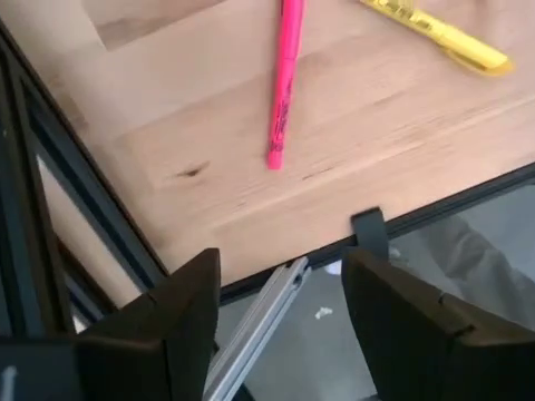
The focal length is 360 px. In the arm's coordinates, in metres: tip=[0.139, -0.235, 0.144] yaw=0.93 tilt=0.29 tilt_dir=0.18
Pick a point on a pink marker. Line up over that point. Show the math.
Pink marker: at (287, 66)
Spot straight below the gripper: (218, 115)
Offset right in the picture ≈ 0.043 m
Offset up in the picture ≈ 0.031 m
Picture right, in the arm's axes = (cos(yaw), sin(yaw)) = (cos(0.93), sin(0.93)) = (0.598, 0.802)
Picture up, in the arm's axes = (-sin(yaw), cos(yaw)) = (-0.802, 0.598)
Move = offset right · picture right + offset up · picture up = 0.043 · (0.598, 0.802) + 0.031 · (-0.802, 0.598) = (0.001, 0.053) m
Target = tip + move = (0.139, -0.235) + (0.001, 0.053) = (0.140, -0.182) m
Distance to move = √(0.001² + 0.053²) = 0.053 m
Lined up before the move (within 0.02 m)? 0.053 ≥ 0.02, so no
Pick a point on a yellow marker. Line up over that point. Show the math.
Yellow marker: at (473, 54)
Spot straight below the gripper: (218, 115)
Offset right in the picture ≈ 0.166 m
Offset up in the picture ≈ 0.034 m
Picture right, in the arm's axes = (cos(yaw), sin(yaw)) = (cos(0.93), sin(0.93)) = (0.598, 0.802)
Picture up, in the arm's axes = (-sin(yaw), cos(yaw)) = (-0.802, 0.598)
Move = offset right · picture right + offset up · picture up = 0.166 · (0.598, 0.802) + 0.034 · (-0.802, 0.598) = (0.072, 0.153) m
Target = tip + move = (0.139, -0.235) + (0.072, 0.153) = (0.211, -0.082) m
Distance to move = √(0.072² + 0.153²) = 0.169 m
Lined up before the move (within 0.02 m)? 0.169 ≥ 0.02, so no
